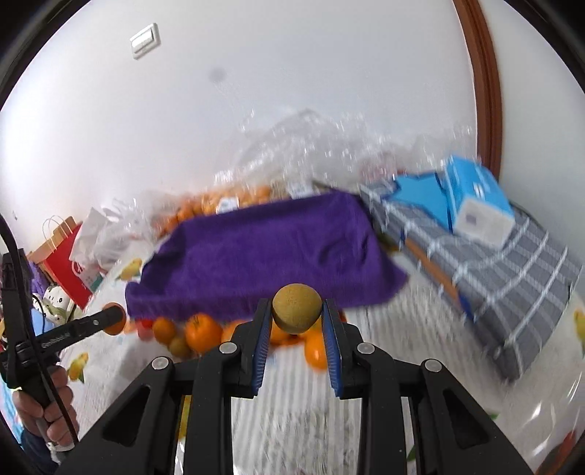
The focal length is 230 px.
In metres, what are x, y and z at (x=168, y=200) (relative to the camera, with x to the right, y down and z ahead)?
(-0.287, -0.108, 0.436)

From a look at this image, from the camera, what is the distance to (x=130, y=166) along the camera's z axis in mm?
503

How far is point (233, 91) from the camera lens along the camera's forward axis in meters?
0.399

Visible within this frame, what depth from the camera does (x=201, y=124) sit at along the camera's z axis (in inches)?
17.53

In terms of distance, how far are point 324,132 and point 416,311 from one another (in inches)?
15.28

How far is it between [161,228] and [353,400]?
46.6 centimetres

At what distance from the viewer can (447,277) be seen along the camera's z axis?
18.9 centimetres

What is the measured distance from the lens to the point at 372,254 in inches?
9.39

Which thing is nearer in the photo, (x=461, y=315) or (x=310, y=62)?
(x=461, y=315)

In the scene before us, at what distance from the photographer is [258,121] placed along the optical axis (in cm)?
44.1

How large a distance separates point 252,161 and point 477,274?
1.528 feet

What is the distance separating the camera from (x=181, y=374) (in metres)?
0.063

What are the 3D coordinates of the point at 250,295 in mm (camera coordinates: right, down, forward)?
(-48, 48, 224)

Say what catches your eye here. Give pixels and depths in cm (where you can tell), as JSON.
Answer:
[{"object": "small brown-green round fruit", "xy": [297, 308], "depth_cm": 11.1}, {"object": "blue tissue box", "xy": [475, 201], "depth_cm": 20.1}, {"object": "folded grey checked cloth", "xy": [504, 278]}, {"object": "red paper bag", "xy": [67, 263]}]

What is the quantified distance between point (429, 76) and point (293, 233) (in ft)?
1.586

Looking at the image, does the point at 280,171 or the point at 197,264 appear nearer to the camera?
the point at 197,264

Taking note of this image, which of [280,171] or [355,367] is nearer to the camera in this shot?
[355,367]

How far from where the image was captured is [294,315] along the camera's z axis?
110 mm
